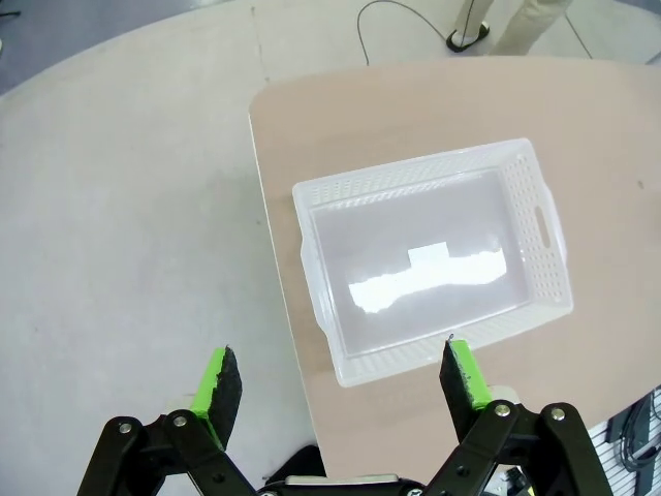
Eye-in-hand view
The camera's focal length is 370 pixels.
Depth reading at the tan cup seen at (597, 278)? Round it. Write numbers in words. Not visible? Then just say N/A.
N/A
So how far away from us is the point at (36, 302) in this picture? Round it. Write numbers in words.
One hundred twenty-eight centimetres
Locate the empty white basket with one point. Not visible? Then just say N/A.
(423, 174)
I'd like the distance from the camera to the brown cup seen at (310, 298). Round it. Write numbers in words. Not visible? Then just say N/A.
N/A
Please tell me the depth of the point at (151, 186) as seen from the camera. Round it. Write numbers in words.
One hundred thirty-four centimetres
